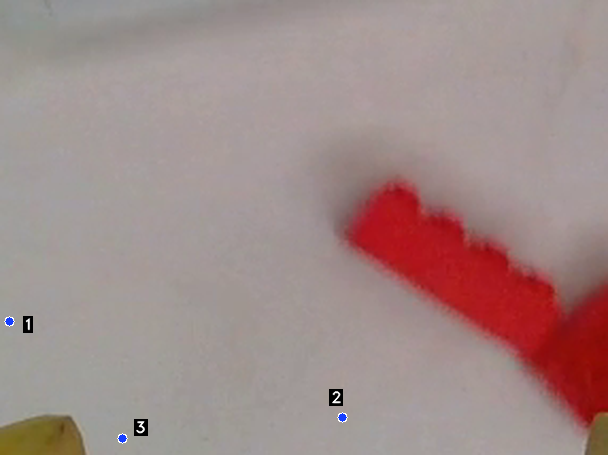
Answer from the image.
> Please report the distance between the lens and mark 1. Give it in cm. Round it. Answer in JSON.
{"result_cm": 26}
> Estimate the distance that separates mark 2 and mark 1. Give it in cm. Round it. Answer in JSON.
{"result_cm": 11}
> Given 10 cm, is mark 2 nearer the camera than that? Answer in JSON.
{"result": false}
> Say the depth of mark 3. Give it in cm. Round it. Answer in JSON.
{"result_cm": 27}
